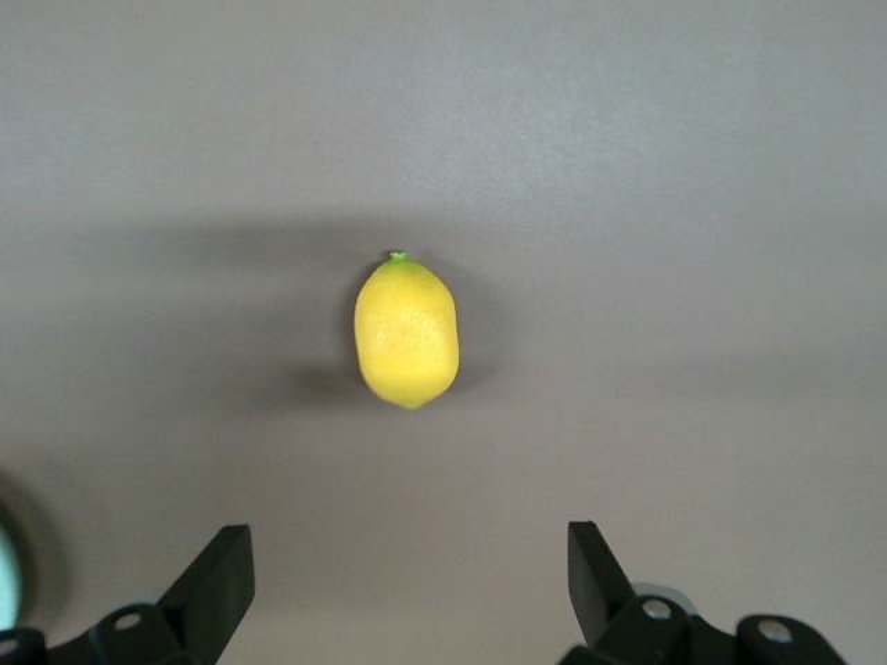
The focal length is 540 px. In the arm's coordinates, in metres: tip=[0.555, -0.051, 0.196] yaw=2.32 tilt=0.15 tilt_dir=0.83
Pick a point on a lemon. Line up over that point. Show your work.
Lemon: at (405, 312)
Going straight down, the gripper lands at: (421, 376)
Error right in the image ≈ -0.008 m
Error up in the image ≈ 0.036 m
Image right, in the arm's axes = (cos(yaw), sin(yaw)) = (cos(2.32), sin(2.32)) = (-0.681, 0.732)
Image up, in the arm's axes = (-sin(yaw), cos(yaw)) = (-0.732, -0.681)
Move = error right × image right + error up × image up = -0.008 × (-0.681, 0.732) + 0.036 × (-0.732, -0.681) = (-0.021, -0.030) m
New position = tip + move = (0.555, -0.051) + (-0.021, -0.030) = (0.534, -0.081) m
Distance to move = √((-0.021)² + (-0.030)²) = 0.037 m
Lined up before the move (within 0.02 m)? 0.037 ≥ 0.02, so no
